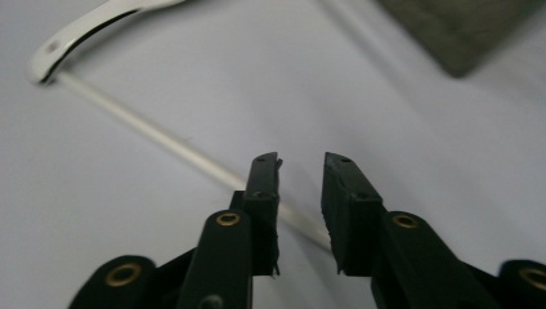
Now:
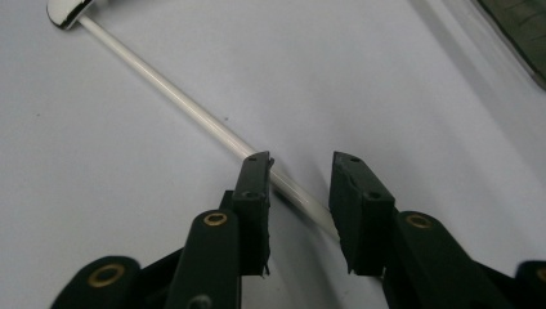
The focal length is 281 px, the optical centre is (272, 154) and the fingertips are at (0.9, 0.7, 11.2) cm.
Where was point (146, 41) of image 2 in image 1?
[115, 84]
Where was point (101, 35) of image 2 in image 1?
[75, 85]
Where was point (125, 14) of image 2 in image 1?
[96, 64]
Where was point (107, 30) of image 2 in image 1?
[82, 79]
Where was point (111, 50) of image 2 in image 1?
[85, 96]
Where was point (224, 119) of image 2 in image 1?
[189, 138]
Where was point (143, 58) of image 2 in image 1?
[114, 99]
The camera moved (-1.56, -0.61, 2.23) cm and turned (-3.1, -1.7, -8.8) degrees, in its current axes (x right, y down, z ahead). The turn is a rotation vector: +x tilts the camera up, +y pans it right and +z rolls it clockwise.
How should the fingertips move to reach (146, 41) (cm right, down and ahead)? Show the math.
Same point in image 1: (115, 84)
Lens distortion: small
With the camera's turn undone = (115, 84) rotated by (3.1, 1.7, 8.8) degrees = (137, 46)
Shift in x = 137 - 146 = -9 px, too small to triangulate
Estimated depth ≈ 12.8 cm
Right of the camera = (x - centre x) · depth / focal length = (146 - 272) · 12.8 / 281 = -5.7 cm
Down from the camera = (y - centre y) · depth / focal length = (41 - 154) · 12.8 / 281 = -5.1 cm
Offset = (right, down, depth) - fingertips = (-5.7, -5.1, 12.8) - (0.9, 0.7, 11.2) = (-6.6, -5.8, 1.6) cm
Between the fingers? no
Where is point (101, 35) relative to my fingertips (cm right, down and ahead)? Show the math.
Same point in image 1: (75, 85)
Lens distortion: small
With the camera's turn undone = (75, 85) rotated by (3.1, 1.7, 8.8) degrees = (98, 41)
Shift in y = 41 - 35 = 6 px, too small to triangulate
Estimated depth ≈ 12.8 cm
Right of the camera = (x - centre x) · depth / focal length = (101 - 272) · 12.8 / 281 = -7.8 cm
Down from the camera = (y - centre y) · depth / focal length = (35 - 154) · 12.8 / 281 = -5.4 cm
Offset = (right, down, depth) - fingertips = (-7.8, -5.4, 12.8) - (0.9, 0.7, 11.2) = (-8.7, -6.1, 1.6) cm
Between the fingers? no
